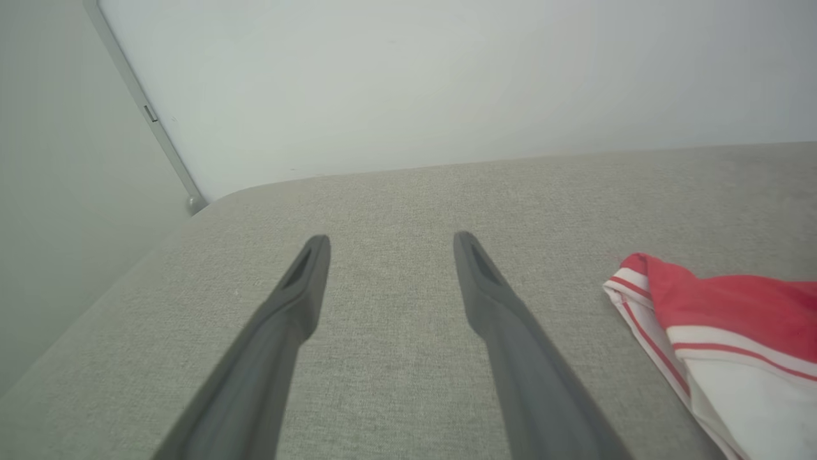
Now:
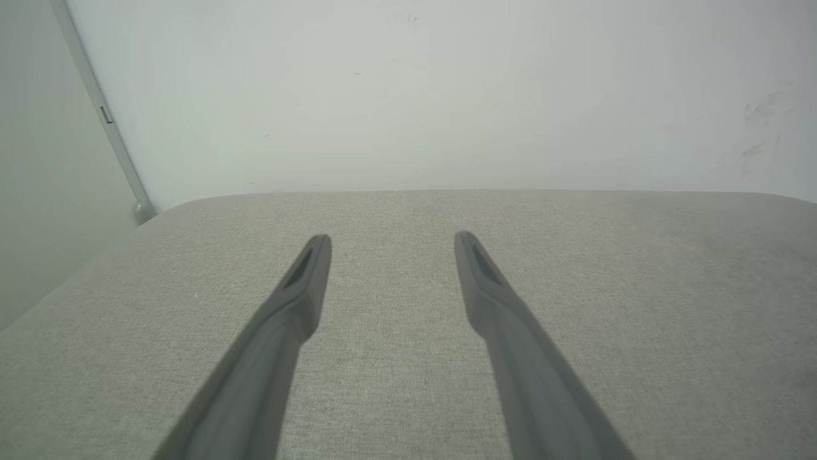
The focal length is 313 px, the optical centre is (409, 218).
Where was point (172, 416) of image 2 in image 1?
hidden
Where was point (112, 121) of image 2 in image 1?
[157, 119]
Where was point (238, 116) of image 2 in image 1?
[273, 101]
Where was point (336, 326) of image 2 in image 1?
[383, 326]
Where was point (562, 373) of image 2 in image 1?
on the gripper
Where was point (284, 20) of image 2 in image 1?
out of view
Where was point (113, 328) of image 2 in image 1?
[158, 330]
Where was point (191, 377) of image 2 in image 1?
hidden
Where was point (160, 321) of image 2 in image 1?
[201, 322]
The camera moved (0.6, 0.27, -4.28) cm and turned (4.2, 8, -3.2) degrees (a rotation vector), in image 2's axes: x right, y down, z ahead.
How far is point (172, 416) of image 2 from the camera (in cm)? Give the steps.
Match in image 1: hidden, so can't triangulate
Depth: about 19.5 cm
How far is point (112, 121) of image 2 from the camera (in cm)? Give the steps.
Match in image 1: (157, 119)
Lens distortion: too large to triangulate
Depth: about 66.7 cm
